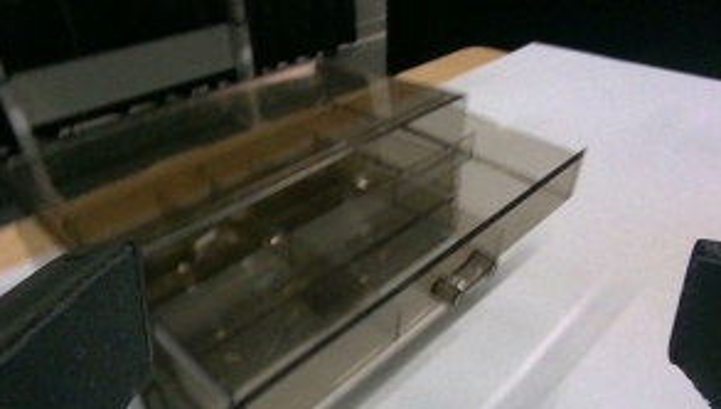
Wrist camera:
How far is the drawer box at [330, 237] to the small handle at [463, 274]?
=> ~7.4 cm
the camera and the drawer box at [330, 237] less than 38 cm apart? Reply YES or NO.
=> YES
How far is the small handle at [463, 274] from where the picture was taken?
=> Around 22.0 cm.
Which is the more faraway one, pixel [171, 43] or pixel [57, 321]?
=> Pixel [171, 43], it's more distant.
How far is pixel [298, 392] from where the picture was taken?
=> Approximately 17.5 cm.
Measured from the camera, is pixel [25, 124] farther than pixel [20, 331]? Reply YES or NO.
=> YES
